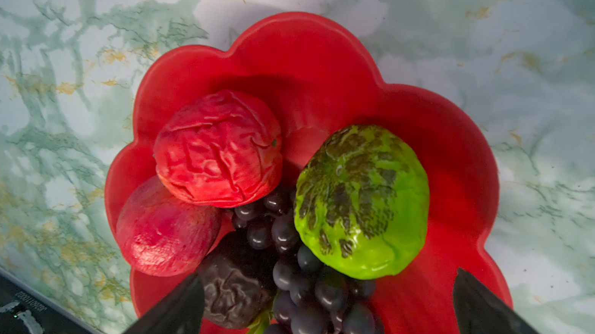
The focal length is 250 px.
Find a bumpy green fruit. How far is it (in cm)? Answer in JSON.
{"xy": [361, 206], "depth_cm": 10.7}
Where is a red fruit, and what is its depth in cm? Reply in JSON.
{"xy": [217, 149], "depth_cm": 13.0}
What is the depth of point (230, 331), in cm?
20.1
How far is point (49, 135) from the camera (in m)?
0.257
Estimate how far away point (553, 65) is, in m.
0.145
